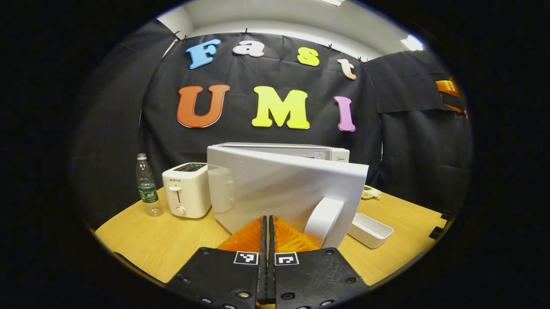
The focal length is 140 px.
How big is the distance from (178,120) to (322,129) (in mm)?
845

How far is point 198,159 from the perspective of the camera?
2.178 feet

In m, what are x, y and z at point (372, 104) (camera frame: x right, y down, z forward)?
(0.800, -0.475, 0.814)

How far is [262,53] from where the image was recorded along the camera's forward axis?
68.6 centimetres

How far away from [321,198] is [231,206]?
6.93 inches

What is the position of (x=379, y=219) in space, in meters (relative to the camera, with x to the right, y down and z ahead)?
(0.357, 0.236, 0.309)

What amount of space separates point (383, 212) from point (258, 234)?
0.51 m

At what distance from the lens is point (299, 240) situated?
9.0cm

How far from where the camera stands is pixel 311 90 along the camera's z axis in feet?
2.59

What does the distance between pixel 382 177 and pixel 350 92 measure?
0.80m

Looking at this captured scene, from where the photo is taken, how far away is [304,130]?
79.5cm

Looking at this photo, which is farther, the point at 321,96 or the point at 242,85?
the point at 321,96

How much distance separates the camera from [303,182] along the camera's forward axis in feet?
0.45

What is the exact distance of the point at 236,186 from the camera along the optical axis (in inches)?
8.44

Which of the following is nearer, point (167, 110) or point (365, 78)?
point (167, 110)

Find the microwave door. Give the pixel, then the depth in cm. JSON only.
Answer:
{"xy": [283, 189], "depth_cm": 15.3}

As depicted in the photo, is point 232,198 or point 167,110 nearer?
point 232,198
